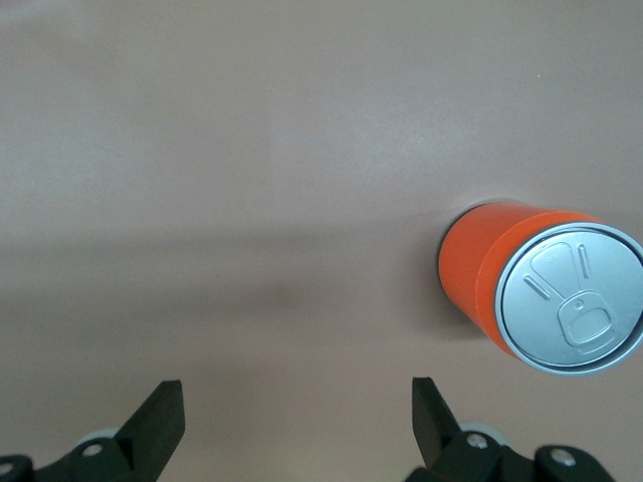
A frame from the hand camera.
Input: Does pixel 455,392 lie farther from the camera than the orange can at 482,271? Write 1 for yes and 0 for no.
Output: 1
Input: Estimate how far from the lens pixel 171,373 is. A rough figure will do.
Output: about 66 cm
Input: How far is pixel 70,435 from me, looking through this camera? A rough figure will do.
Output: about 69 cm
Input: Straight-line distance, the orange can at 482,271 to pixel 575,215? A rough figure will do.
Output: about 11 cm
Input: At what distance from the camera does pixel 172,364 appear? A rough figure will do.
Output: about 66 cm
